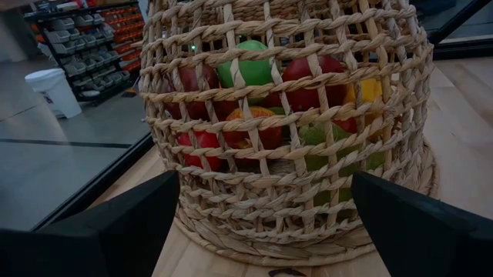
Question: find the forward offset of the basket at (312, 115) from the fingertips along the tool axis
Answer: About 7.1 centimeters.

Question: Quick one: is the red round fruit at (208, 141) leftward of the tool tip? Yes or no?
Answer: Yes.

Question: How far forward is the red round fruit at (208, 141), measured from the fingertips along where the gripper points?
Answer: About 9.6 centimeters.

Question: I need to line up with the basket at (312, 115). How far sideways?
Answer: Right 3.4 centimeters.

